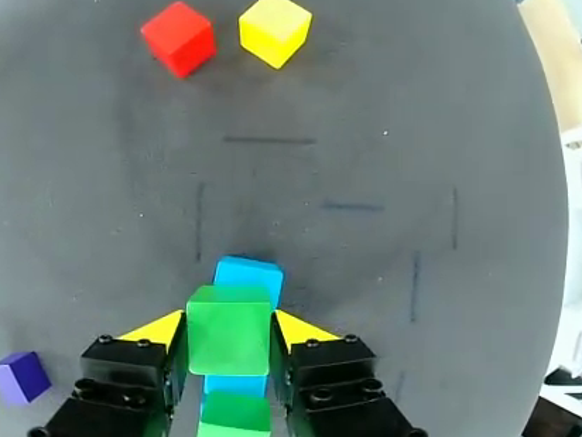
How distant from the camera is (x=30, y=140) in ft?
0.461

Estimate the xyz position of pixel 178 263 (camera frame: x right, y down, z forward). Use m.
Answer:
(-0.060, 0.025, 0.153)

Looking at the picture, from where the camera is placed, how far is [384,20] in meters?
0.178

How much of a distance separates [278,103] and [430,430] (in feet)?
0.856

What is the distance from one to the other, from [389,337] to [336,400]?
0.384 feet

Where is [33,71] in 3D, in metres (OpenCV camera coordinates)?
(-0.189, -0.112, 0.141)

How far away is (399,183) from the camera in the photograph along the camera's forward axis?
17.2 cm

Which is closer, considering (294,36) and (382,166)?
(294,36)

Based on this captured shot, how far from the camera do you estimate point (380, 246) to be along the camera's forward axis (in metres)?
0.169

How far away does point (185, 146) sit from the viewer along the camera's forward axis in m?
0.156

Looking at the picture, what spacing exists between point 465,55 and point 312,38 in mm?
133

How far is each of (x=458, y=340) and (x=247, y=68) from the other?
0.228 metres

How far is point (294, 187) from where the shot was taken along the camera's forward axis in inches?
6.45

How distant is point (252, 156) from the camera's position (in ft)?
0.530

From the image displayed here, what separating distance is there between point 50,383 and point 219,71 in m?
0.243

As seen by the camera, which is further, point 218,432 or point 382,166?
point 382,166

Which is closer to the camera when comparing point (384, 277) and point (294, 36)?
point (294, 36)

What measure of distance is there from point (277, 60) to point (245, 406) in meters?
0.182

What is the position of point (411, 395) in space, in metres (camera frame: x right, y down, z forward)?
(0.089, 0.121, 0.170)

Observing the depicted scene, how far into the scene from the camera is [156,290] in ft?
0.494

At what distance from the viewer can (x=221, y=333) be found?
9.6 centimetres
